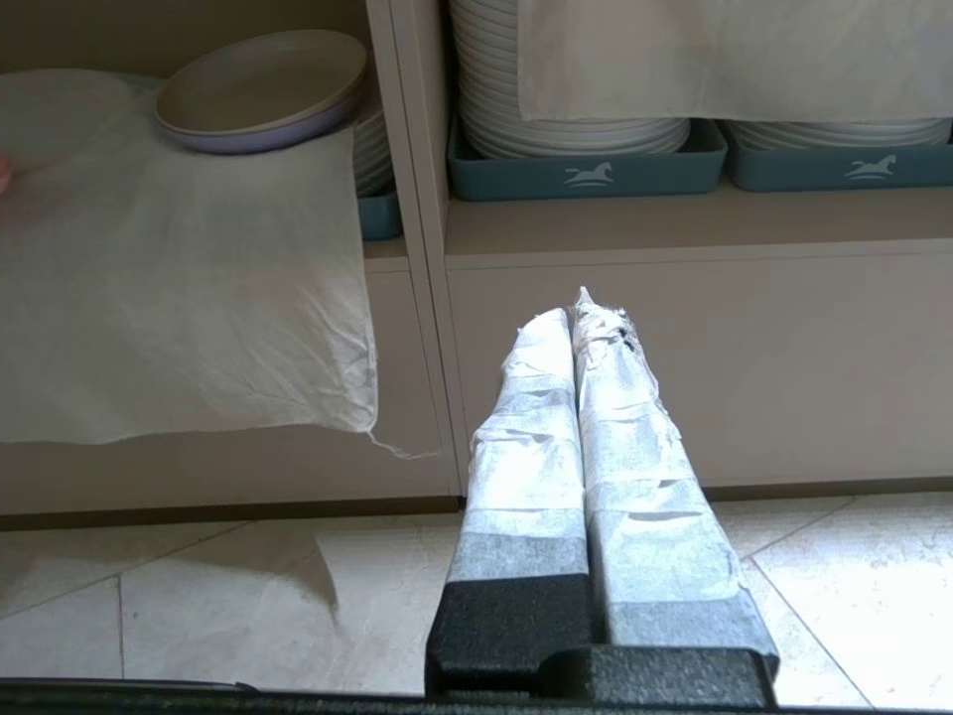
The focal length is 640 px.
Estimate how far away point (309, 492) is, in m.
0.782
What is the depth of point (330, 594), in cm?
75.2
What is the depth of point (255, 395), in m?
0.596
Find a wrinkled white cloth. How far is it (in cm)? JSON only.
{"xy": [139, 304], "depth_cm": 55.0}
